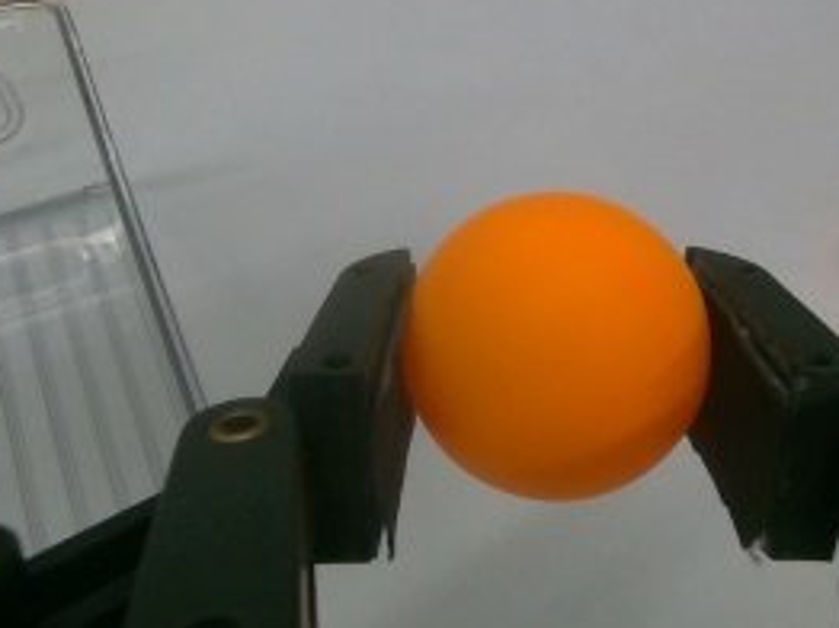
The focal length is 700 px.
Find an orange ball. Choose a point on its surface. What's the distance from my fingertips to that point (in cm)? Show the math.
Where the fingertips would meet: pixel (540, 309), depth: about 11.4 cm
Orange ball: pixel (558, 338), depth: about 6.8 cm
Forward = object depth - fingertip depth = 6.8 - 11.4 = -4.6 cm
Right of the fingertips: about -0.2 cm
Down from the fingertips: about 0.0 cm
Distance = sqrt(forward^2 + right^2 + down^2) = sqrt((-4.6)^2 + (-0.2)^2 + 0.0^2) = 4.6 cm
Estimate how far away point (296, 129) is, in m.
0.27
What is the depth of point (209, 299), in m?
0.22
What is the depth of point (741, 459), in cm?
7.3
